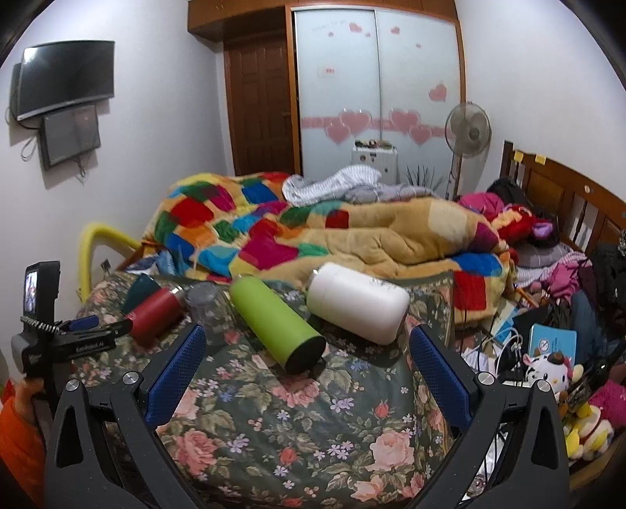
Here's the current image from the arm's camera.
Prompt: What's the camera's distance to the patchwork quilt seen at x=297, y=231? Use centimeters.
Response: Looks like 79.3 centimeters.

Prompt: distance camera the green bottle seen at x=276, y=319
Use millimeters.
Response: Depth: 305 millimeters.

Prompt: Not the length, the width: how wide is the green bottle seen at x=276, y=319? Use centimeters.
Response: I'd say 6.1 centimeters.

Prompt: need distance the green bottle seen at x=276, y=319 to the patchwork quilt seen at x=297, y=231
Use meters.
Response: About 0.517 meters apart.

